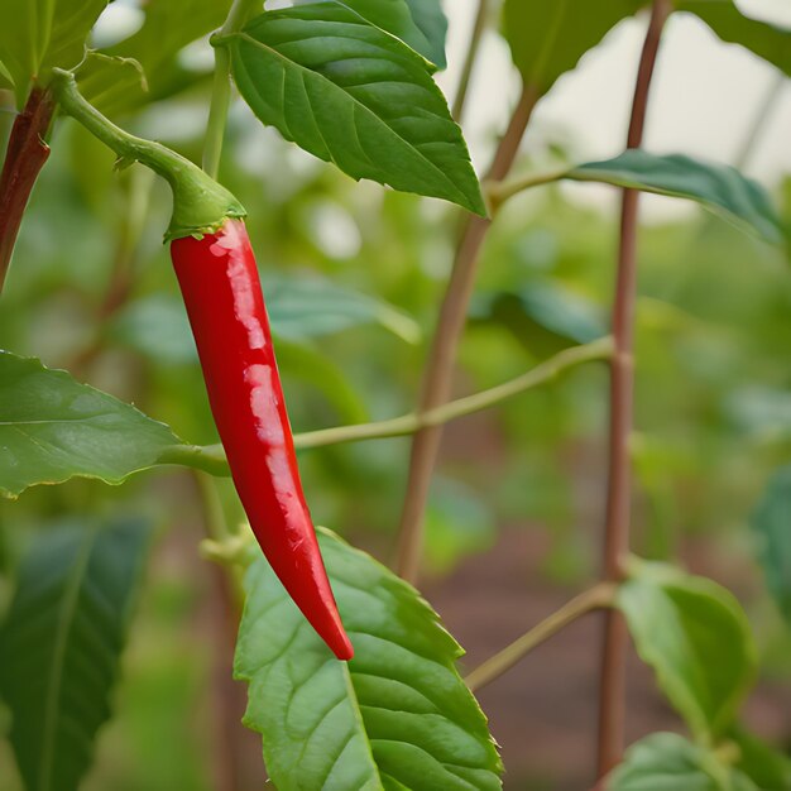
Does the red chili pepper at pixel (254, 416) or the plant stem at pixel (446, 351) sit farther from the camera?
the plant stem
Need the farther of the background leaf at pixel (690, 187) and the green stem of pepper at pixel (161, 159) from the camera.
the background leaf
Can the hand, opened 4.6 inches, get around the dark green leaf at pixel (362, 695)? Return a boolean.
true
